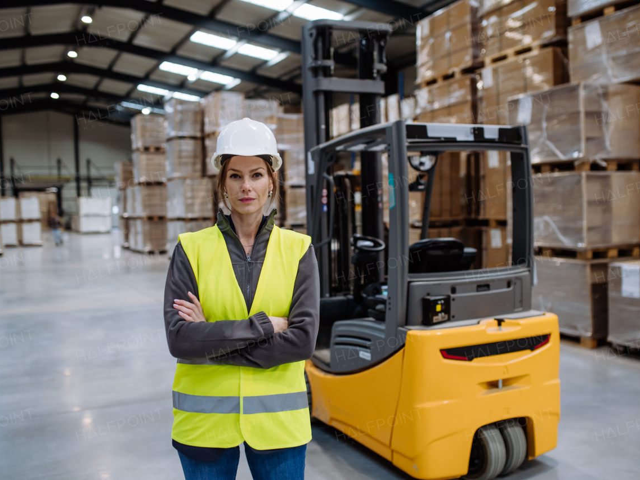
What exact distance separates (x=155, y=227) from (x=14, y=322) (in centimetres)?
832

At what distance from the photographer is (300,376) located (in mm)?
1477

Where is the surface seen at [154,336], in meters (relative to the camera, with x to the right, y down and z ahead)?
(-1.87, 1.09, 6.05)

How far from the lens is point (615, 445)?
3.04 metres

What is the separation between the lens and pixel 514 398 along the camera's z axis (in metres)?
2.54

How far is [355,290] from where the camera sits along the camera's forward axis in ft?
12.0

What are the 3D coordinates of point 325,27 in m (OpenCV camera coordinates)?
(0.04, -1.41, 3.53)

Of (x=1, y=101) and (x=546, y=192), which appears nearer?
(x=546, y=192)

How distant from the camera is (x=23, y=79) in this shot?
73.8ft

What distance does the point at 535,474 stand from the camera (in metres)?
2.74

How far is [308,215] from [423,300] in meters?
1.30

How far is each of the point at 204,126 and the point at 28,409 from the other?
9085mm

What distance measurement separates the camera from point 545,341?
267cm

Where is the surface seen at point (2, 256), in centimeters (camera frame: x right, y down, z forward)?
(-930, 48, 1582)

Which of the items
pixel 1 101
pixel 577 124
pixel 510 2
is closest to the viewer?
pixel 577 124

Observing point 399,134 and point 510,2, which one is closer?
point 399,134

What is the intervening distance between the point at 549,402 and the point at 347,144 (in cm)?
171

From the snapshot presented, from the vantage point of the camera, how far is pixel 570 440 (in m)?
3.12

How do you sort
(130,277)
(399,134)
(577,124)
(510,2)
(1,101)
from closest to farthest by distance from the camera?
1. (399,134)
2. (577,124)
3. (510,2)
4. (130,277)
5. (1,101)

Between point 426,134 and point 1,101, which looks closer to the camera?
point 426,134

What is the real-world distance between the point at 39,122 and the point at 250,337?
33.9 m

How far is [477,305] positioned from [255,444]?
1.58m

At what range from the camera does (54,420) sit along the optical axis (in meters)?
3.75
